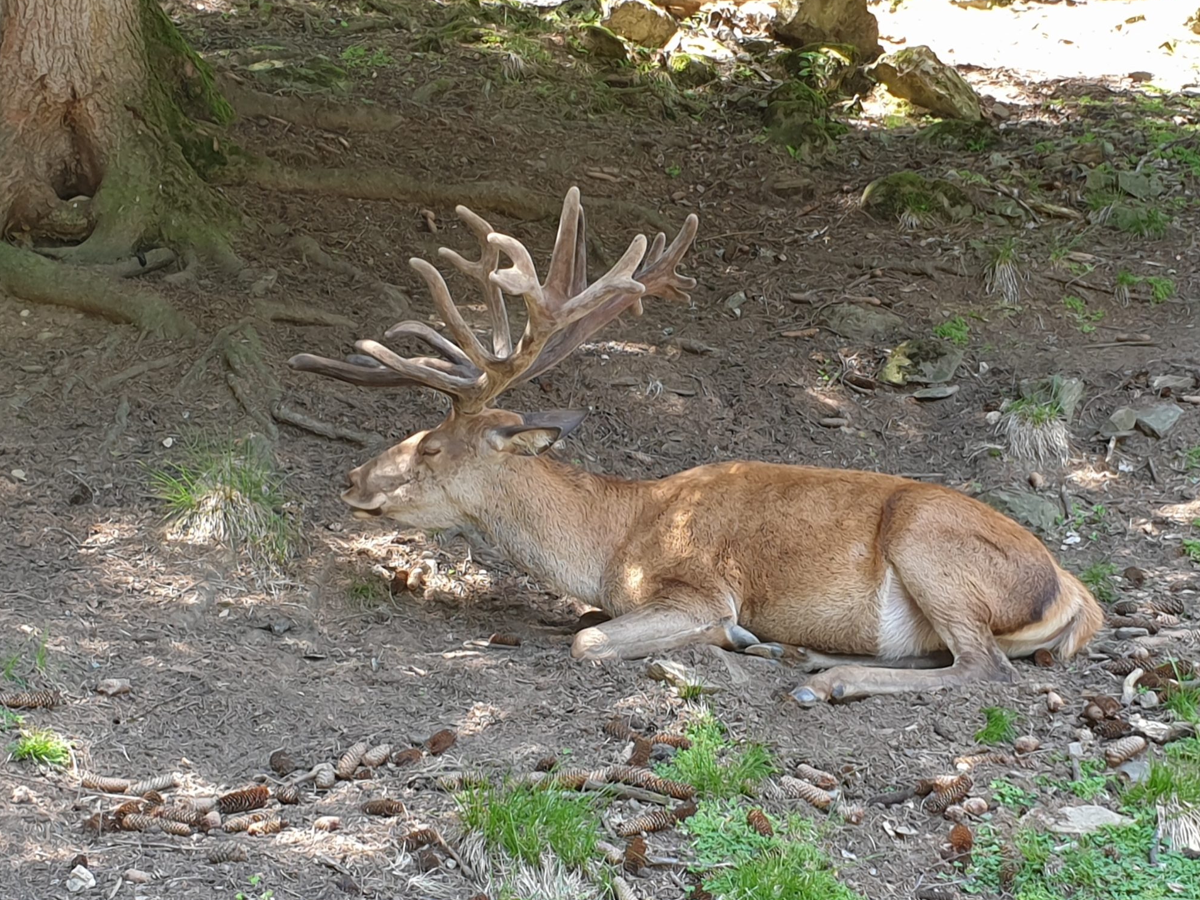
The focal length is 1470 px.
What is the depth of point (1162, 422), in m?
8.367
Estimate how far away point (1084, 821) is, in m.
4.832
